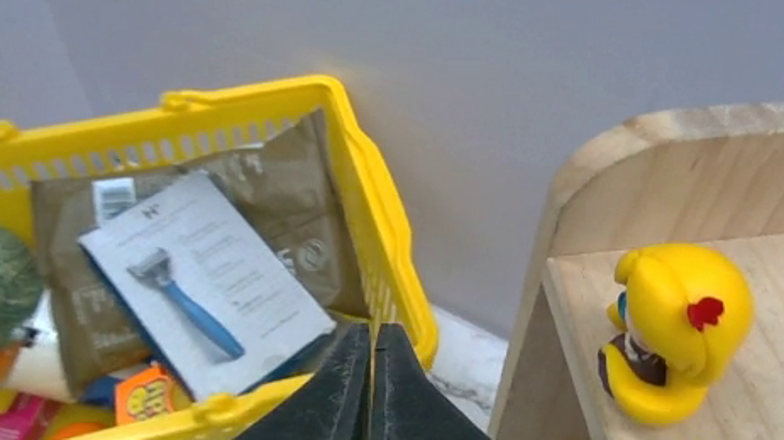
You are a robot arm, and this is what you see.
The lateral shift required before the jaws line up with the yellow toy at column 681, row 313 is 7.5 cm to the right.
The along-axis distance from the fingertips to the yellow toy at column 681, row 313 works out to 1.2 cm.
